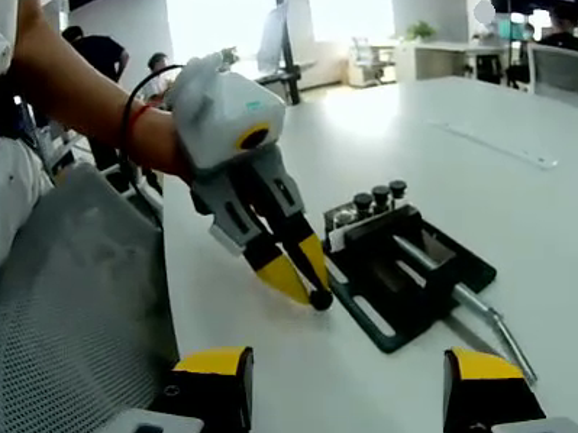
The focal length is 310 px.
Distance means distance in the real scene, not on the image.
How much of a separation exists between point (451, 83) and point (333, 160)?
807 mm

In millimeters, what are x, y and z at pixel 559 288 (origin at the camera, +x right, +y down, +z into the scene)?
(254, 75, 204)

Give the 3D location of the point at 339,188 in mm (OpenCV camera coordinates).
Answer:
(74, -40, 445)

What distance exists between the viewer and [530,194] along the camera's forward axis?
1.096ft

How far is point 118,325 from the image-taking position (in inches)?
10.53

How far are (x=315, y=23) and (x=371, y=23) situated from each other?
0.957 metres

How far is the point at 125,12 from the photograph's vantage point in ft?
10.805

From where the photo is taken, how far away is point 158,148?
0.788 feet

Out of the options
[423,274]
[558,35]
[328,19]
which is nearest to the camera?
[423,274]

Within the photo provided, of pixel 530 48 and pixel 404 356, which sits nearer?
pixel 404 356

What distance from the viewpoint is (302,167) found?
21.00 inches

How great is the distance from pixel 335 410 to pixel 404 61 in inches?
158.69

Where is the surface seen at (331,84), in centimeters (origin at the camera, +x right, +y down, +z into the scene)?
(62.0, -209.7, 455.5)

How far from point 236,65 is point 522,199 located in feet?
12.398

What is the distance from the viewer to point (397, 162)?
481 millimetres

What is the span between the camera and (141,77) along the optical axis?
149.43 inches

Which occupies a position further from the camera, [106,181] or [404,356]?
[106,181]

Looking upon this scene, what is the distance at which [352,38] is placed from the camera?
3.962 meters

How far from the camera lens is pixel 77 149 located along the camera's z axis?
2903 mm

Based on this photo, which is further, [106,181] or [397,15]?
[397,15]

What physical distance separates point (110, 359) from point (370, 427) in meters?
0.222

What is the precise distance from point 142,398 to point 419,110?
81.1 cm

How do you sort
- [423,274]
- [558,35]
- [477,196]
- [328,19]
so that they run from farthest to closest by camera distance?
[328,19] > [558,35] > [477,196] > [423,274]
